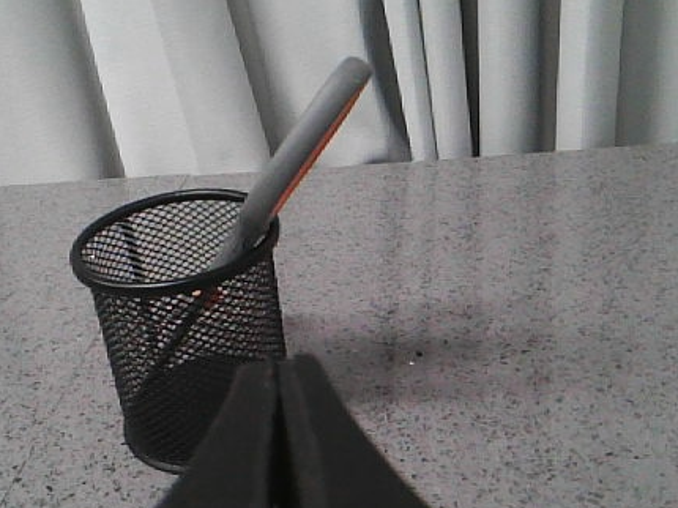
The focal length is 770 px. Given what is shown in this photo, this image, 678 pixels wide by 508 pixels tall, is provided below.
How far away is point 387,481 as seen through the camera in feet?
0.265

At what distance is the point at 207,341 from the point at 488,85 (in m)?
0.381

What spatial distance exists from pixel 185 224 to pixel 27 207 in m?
0.298

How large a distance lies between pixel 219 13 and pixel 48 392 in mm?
336

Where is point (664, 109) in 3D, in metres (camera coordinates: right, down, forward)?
(0.254, -0.114, 0.626)

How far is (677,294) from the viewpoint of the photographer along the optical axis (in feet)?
1.387

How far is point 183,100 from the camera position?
24.28 inches

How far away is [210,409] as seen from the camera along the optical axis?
0.320 meters

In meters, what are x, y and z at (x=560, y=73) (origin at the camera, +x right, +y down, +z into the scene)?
(0.168, -0.138, 0.598)

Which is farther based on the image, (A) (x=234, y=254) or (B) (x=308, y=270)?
(B) (x=308, y=270)

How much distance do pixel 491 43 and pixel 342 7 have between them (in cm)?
11.6

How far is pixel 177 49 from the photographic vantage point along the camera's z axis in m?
0.595

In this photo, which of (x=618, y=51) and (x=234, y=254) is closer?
(x=234, y=254)

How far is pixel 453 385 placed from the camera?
1.218 ft

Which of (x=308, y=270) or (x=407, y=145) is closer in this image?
(x=308, y=270)

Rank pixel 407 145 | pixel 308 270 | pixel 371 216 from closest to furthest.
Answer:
pixel 308 270 < pixel 371 216 < pixel 407 145

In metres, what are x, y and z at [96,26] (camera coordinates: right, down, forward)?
(-0.194, -0.182, 0.599)

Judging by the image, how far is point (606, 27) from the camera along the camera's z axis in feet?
1.881

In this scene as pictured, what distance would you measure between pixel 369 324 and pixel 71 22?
1.269 ft

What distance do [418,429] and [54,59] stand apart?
1.482ft

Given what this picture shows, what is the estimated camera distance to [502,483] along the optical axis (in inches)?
12.50

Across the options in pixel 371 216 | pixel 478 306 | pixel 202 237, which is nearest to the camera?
pixel 202 237

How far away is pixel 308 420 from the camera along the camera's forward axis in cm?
9.3
